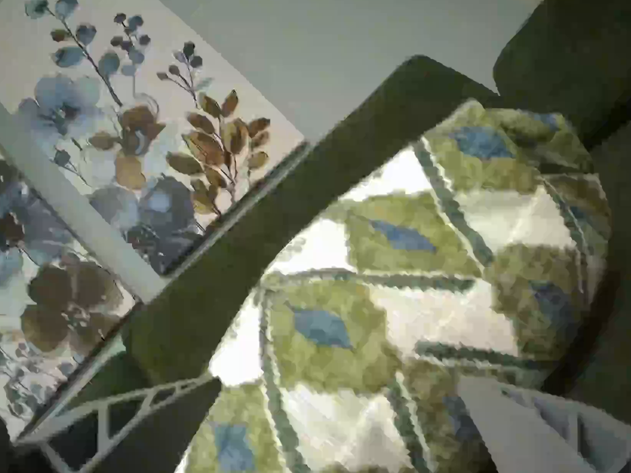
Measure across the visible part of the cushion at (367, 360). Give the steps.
Physical size ~ 18.8 cm
Edges: (263, 274), (486, 459)
Size in the image = sqrt((486 - 263)**2 + (459 - 274)**2) = 290 px
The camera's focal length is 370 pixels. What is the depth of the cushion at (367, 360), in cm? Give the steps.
Distance from the camera = focal length * physical size / size in the image = 370 * 18.8 / 290 = 24.0 cm
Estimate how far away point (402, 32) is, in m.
1.278
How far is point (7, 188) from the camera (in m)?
0.974
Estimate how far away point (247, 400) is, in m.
0.211
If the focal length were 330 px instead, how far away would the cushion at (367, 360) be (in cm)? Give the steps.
Distance from the camera = focal length * physical size / size in the image = 330 * 18.8 / 290 = 21.4 cm
